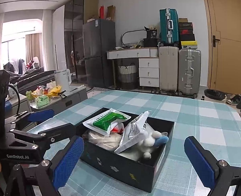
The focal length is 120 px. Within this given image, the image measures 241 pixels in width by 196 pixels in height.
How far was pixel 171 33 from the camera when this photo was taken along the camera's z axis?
1.536m

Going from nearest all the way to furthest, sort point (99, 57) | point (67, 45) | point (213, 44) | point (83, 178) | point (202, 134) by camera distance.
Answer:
point (83, 178), point (202, 134), point (213, 44), point (99, 57), point (67, 45)

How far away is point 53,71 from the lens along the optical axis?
1.862 metres

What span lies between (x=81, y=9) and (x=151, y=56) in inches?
78.87

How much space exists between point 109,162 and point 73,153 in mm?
99

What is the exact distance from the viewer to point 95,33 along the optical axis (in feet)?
7.067

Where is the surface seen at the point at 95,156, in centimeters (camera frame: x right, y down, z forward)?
(-4.4, 9.6, 18.6)

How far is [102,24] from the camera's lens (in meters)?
2.078

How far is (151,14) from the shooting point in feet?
6.164

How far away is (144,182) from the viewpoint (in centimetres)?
14.3

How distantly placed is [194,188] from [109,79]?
7.881 feet

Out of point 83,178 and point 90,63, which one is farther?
point 90,63

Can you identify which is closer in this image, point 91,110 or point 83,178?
point 83,178

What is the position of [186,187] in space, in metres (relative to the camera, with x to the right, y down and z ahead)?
(0.106, 0.149, 0.139)

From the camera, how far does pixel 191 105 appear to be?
1.435 ft

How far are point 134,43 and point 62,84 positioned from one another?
1.676 metres

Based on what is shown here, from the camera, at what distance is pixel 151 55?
5.928ft

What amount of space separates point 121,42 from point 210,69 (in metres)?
1.804

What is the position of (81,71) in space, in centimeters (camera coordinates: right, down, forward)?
(-96.4, -64.3, 286.6)

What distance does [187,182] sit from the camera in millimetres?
150

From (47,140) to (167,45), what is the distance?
191.5 centimetres

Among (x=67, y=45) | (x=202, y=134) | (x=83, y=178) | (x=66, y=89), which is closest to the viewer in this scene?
(x=83, y=178)
